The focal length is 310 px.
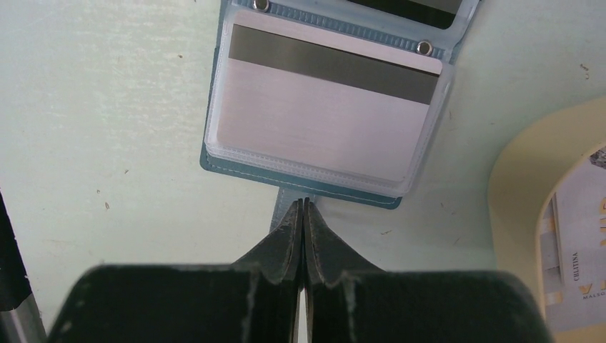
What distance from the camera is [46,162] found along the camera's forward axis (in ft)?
0.512

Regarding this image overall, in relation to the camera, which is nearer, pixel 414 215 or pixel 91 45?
pixel 91 45

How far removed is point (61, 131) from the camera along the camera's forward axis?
0.150 m

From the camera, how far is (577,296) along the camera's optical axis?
16.3 cm

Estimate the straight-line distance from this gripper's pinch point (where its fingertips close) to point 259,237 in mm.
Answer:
40

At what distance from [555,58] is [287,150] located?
5.04 inches

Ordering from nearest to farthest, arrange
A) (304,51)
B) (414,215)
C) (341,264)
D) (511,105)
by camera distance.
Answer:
(341,264)
(304,51)
(511,105)
(414,215)

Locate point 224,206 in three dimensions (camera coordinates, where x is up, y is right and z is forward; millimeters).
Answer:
(-19, -44, 166)

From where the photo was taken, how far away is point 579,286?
0.521ft

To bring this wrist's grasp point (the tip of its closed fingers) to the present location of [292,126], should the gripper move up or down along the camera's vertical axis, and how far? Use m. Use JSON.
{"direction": "up", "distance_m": 0.036}

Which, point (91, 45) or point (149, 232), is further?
point (149, 232)

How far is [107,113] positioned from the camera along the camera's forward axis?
0.482 ft

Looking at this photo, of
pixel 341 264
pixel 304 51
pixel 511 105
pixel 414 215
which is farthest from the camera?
pixel 414 215

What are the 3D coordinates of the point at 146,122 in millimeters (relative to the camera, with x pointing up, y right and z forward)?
(24, -77, 149)

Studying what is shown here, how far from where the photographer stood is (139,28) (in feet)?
0.435

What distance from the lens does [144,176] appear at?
0.522 ft

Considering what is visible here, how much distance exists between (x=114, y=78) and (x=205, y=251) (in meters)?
0.101

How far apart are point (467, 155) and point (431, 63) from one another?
0.056 meters

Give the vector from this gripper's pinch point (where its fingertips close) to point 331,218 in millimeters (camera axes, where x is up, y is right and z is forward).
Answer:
(-9, 16, 20)

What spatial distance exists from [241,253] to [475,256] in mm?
137

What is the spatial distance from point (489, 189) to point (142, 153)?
6.93 inches

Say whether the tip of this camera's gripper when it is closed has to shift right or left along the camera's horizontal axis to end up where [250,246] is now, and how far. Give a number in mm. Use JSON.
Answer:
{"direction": "left", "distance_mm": 30}

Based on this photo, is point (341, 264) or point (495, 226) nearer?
point (341, 264)

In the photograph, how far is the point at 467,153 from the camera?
0.155 meters

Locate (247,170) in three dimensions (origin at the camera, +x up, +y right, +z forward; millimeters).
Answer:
(1, -28, 151)

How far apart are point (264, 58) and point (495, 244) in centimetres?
15.2

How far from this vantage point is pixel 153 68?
139mm
